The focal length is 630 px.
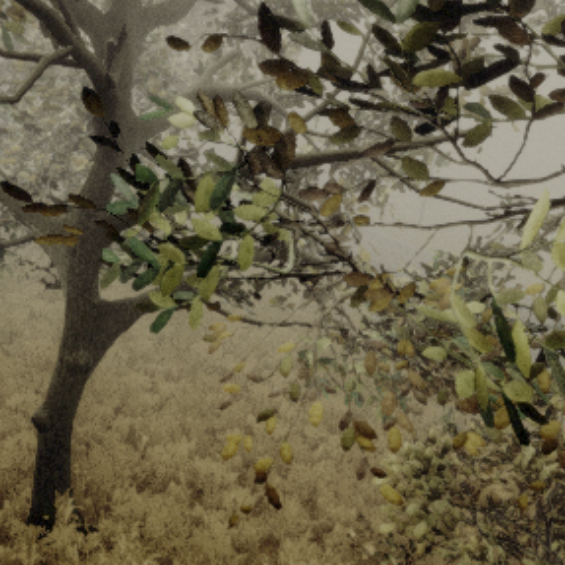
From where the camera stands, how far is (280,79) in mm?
2596

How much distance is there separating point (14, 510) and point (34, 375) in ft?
12.9

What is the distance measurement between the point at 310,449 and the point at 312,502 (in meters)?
1.16

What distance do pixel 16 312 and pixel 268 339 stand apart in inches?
220

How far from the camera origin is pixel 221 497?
799 centimetres

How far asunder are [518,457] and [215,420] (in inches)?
216

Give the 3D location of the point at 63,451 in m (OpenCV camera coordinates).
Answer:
(-2.46, 1.90, 6.73)

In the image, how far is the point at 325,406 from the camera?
1110 cm

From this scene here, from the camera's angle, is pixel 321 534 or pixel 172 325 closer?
pixel 321 534

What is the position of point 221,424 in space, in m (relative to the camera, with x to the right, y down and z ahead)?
(-1.04, 2.31, 10.07)

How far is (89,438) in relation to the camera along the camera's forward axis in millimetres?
8717

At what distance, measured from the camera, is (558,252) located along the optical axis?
79.3 inches

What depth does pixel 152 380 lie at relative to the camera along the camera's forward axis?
11.2 m

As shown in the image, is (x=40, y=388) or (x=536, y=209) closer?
(x=536, y=209)

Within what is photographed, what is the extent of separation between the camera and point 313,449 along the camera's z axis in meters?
10.4

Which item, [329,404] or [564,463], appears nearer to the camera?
[564,463]

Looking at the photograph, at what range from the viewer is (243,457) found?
928 cm

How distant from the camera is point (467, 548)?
16.9 ft

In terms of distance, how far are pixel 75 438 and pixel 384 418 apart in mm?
4440

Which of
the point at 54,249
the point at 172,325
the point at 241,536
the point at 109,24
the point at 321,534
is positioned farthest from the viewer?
the point at 172,325

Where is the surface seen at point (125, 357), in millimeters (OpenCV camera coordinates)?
(-3104, 1468, 11864)

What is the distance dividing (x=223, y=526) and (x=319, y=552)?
1151 mm

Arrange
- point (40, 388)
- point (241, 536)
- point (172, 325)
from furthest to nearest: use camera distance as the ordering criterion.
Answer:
point (172, 325) > point (40, 388) > point (241, 536)
